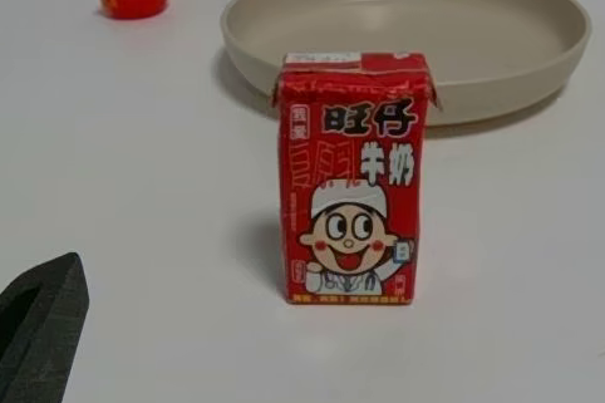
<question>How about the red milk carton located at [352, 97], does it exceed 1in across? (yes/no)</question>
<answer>Yes</answer>
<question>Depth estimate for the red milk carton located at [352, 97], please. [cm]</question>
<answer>26.5cm</answer>
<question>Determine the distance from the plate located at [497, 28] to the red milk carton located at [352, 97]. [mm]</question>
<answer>310mm</answer>
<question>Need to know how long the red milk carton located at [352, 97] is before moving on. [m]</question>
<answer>0.091m</answer>
